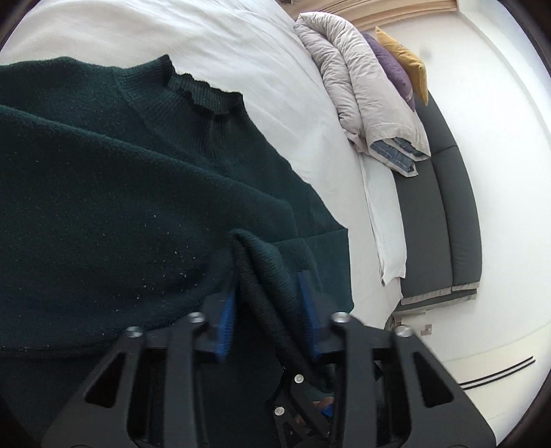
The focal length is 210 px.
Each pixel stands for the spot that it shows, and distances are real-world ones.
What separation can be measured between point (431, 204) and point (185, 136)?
1396mm

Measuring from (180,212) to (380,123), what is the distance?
775 millimetres

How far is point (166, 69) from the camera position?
0.13m

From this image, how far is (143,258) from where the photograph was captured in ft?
0.36

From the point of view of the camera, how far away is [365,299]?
514mm

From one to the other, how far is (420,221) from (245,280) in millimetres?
1352

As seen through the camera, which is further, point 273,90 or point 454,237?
point 454,237

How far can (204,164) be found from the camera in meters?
0.16

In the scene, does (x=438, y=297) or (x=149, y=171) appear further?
(x=438, y=297)

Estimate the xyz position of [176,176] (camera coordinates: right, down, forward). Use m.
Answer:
(-0.064, -0.032, 0.133)

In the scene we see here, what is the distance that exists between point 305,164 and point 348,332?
1.050 feet

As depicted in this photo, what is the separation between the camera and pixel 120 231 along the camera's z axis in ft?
0.33

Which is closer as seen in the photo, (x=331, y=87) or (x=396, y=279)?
(x=331, y=87)

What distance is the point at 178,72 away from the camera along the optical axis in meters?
0.16

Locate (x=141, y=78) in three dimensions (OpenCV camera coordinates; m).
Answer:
(-0.102, -0.114, 0.116)

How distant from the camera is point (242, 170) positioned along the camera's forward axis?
19.8cm

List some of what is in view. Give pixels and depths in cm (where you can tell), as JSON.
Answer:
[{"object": "dark green knit sweater", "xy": [103, 206], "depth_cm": 9.3}, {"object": "dark grey headboard", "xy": [430, 206], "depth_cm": 105.8}, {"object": "white bed", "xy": [172, 34]}]

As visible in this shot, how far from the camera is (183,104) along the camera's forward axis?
0.15m
